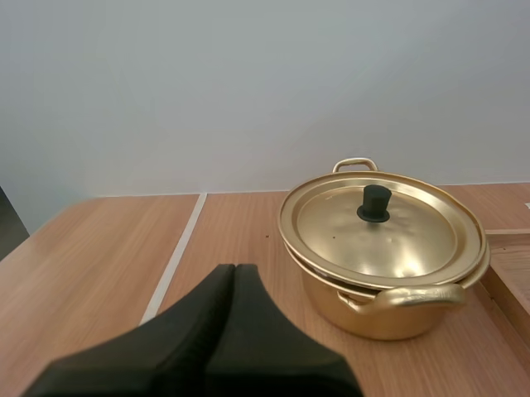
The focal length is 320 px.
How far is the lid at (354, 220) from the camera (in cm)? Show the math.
True size: about 16.8 cm
Opposite edges: (289, 193), (472, 269)
Size in the image = sqrt((472 - 289)^2 + (269 - 193)^2) = 198 px
Depth = focal length * true size / size in the image = 320 * 16.8 / 198 = 27.2 cm
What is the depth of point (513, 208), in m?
0.416
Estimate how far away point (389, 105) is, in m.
0.426
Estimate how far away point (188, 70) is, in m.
0.418
